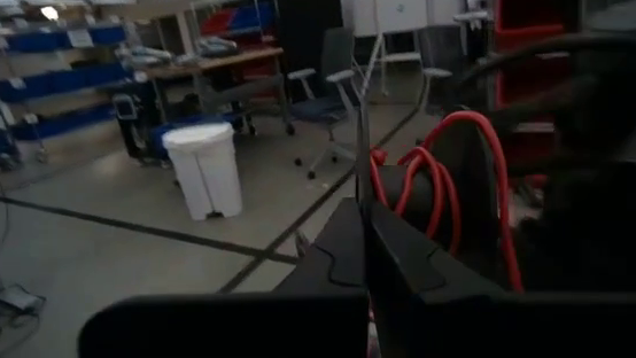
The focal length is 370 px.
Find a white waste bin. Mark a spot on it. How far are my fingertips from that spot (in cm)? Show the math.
Where the fingertips would meet: at (369, 219), depth ≈ 11.0 cm
White waste bin: at (199, 145), depth ≈ 233.8 cm
Ahead = object depth - fingertip depth = 233.8 - 11.0 = 222.8 cm
Right of the fingertips ≈ -86.7 cm
Down from the fingertips ≈ -7.9 cm
Total distance = √(ahead² + right² + down²) = √(222.8² + (-86.7)² + (-7.9)²) = 239.2 cm
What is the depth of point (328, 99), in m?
3.182
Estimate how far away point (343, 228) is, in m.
0.083
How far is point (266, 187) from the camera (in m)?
2.994
